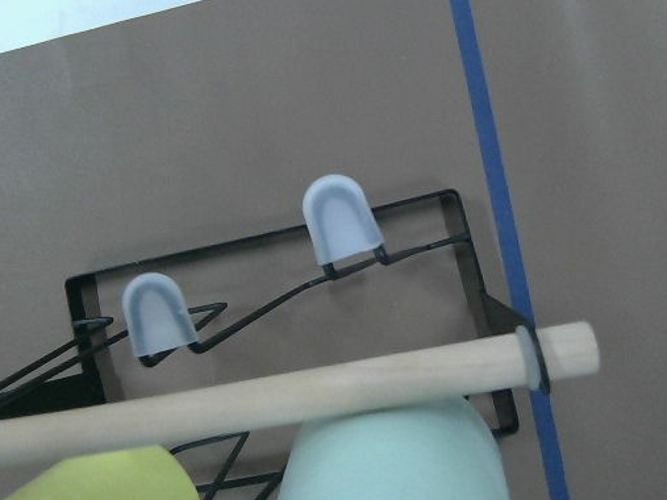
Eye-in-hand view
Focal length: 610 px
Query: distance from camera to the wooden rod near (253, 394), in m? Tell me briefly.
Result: Looks like 0.165 m.
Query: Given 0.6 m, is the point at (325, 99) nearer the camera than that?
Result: yep
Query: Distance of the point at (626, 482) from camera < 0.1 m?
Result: nope
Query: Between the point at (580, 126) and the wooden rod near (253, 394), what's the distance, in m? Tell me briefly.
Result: About 0.244 m apart.
